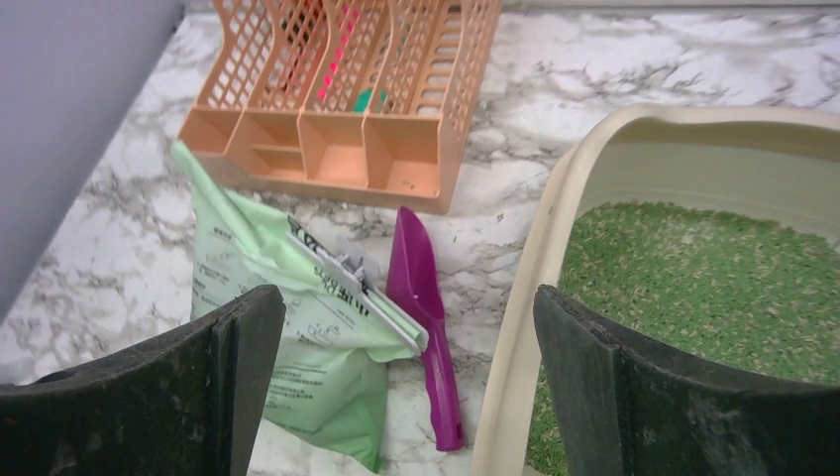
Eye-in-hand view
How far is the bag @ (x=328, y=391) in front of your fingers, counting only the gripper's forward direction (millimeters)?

52

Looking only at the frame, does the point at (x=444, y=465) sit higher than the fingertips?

no

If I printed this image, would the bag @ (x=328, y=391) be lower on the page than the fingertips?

yes

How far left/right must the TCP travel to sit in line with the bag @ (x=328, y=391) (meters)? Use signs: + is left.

0.073

